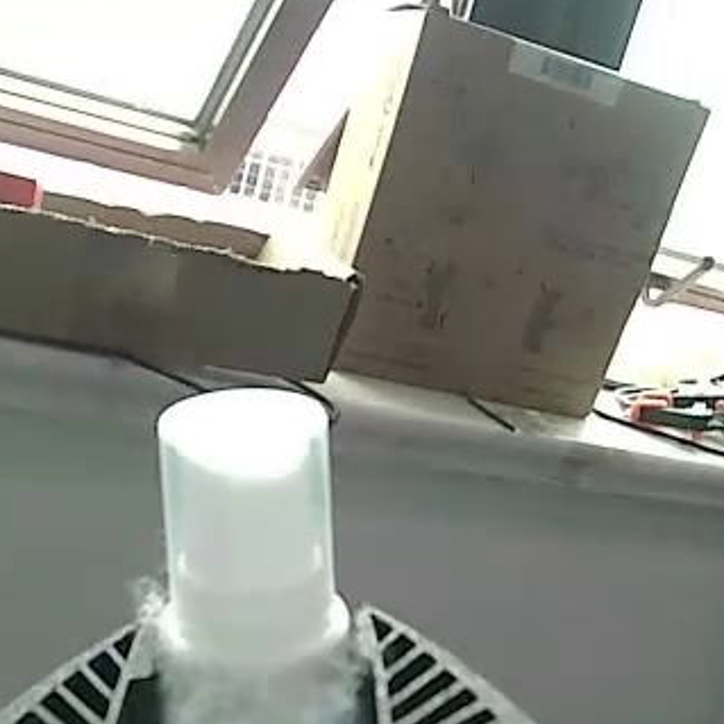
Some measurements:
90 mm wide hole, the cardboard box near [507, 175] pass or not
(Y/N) N
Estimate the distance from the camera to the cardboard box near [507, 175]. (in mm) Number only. 559
